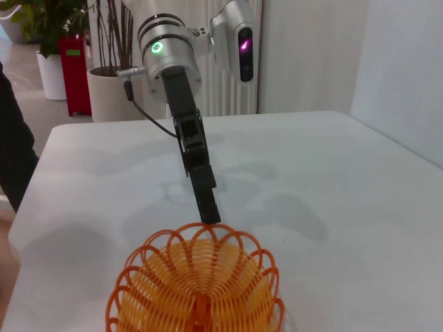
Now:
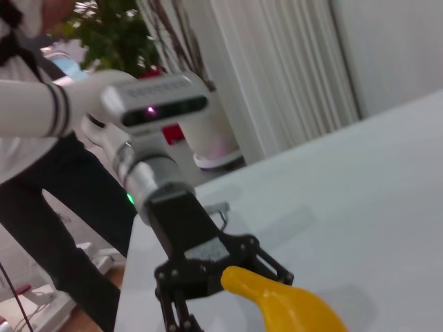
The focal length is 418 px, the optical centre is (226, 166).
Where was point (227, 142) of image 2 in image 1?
hidden
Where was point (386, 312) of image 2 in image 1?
[260, 207]
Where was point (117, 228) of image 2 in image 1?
[7, 157]
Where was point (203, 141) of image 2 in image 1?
[110, 117]
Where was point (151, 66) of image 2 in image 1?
[76, 34]
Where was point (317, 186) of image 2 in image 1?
[227, 139]
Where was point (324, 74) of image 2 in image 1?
[240, 92]
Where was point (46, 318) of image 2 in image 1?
out of view
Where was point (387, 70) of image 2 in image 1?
[292, 103]
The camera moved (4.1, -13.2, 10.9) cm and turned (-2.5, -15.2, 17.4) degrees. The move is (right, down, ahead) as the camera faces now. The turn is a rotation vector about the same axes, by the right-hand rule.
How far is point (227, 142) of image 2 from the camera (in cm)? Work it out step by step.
Same point in image 1: hidden, so can't triangulate
Estimated depth ≈ 234.8 cm
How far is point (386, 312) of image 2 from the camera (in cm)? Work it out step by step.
Same point in image 1: (260, 207)
Lens distortion: small
Without the rotation = (260, 207) rotated by (2.5, 15.2, -17.4) degrees = (384, 161)
Disparity in y = 161 - 312 = -151 px
Pixels from centre = 161 - 166 = -5 px
Depth = (focal length × move down - pixels from centre × move ahead) / disparity = (418 × (-13.2) - (-5) × 10.9) / (-151) = (-5517.6 - (-54.5)) / (-151) = -5463.1 / (-151) = 36.2 cm
